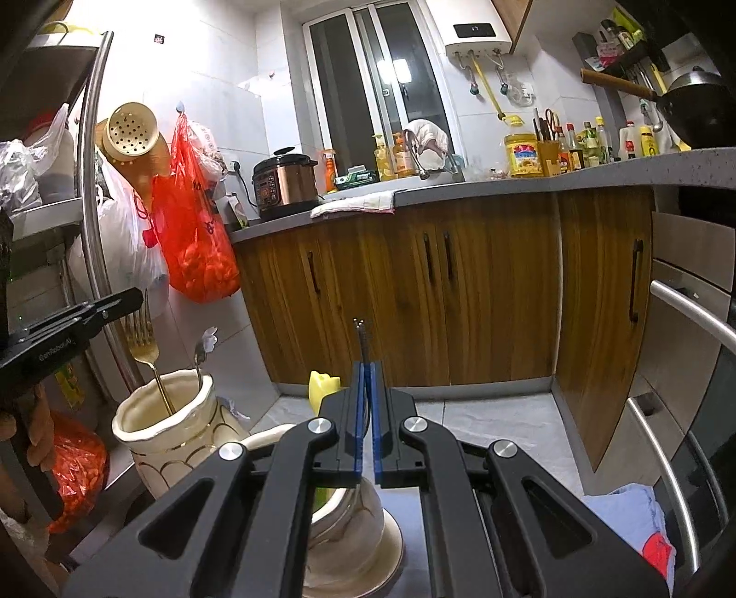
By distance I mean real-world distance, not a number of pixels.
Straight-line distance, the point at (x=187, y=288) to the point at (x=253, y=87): 1211 mm.
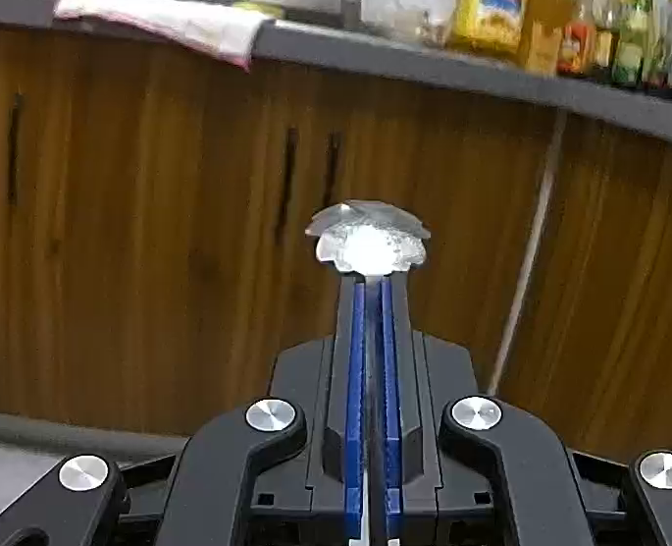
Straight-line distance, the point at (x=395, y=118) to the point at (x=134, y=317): 506 mm.
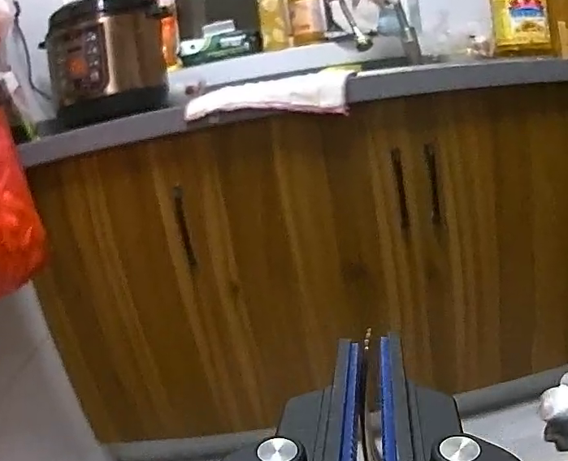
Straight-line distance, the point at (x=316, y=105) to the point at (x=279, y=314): 407 mm.
